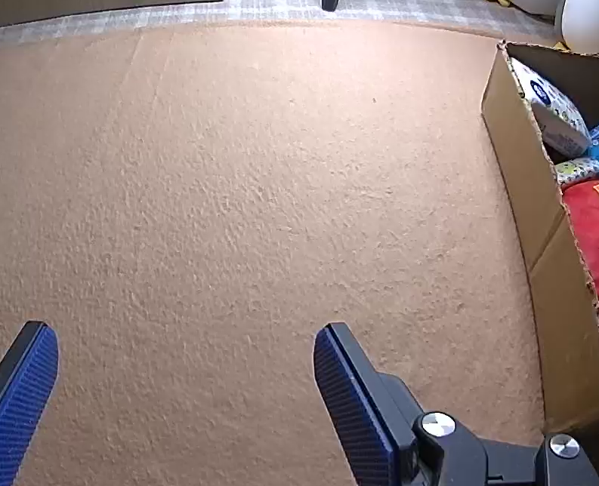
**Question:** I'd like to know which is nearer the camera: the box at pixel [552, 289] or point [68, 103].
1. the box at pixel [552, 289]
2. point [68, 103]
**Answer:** 1. the box at pixel [552, 289]

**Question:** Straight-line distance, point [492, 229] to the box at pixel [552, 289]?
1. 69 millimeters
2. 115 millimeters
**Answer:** 1. 69 millimeters

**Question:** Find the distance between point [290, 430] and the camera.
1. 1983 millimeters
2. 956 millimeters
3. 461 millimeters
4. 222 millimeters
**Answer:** 4. 222 millimeters

